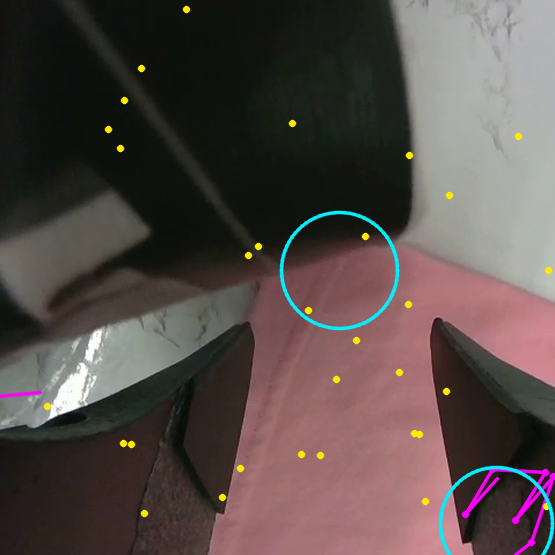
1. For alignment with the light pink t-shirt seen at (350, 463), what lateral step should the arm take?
right 4 millimeters
